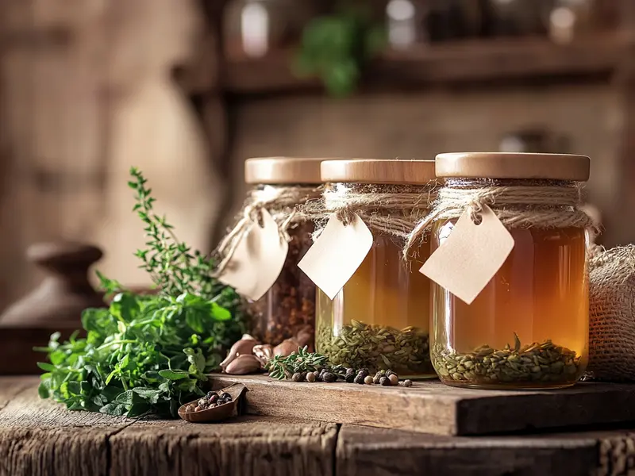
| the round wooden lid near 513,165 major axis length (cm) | 8.9 |
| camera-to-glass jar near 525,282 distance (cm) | 77.7 |
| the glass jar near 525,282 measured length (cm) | 13.6 |
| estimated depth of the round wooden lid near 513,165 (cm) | 77.3 |
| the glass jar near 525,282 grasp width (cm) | 9.0 |
